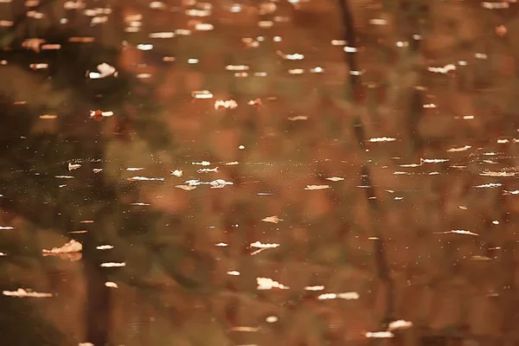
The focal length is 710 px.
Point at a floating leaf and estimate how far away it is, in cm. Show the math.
Pixel: (66, 248)
Opposite edges: (43, 253), (82, 245)
Apparent span = sqrt((82 - 43)^2 + (253 - 245)^2) = 40 px
Actual span: about 10.5 cm
Depth = focal length * actual span / apparent span = 710 * 10.5 / 40 = 186.4 cm
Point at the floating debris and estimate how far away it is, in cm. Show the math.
Pixel: (458, 232)
Opposite edges: (434, 233), (478, 234)
Apparent span = sqrt((478 - 434)^2 + (234 - 233)^2) = 44 px
Actual span: about 12.0 cm
Depth = focal length * actual span / apparent span = 710 * 12.0 / 44 = 193.6 cm
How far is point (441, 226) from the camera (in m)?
1.935
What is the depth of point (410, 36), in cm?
206.9
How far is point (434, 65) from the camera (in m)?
2.054
